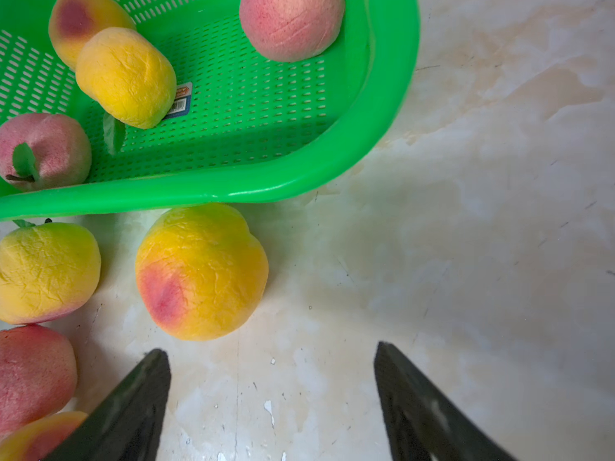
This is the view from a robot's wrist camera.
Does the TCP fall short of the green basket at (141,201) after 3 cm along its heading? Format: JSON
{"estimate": true}

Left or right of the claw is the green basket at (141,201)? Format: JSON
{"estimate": "left"}

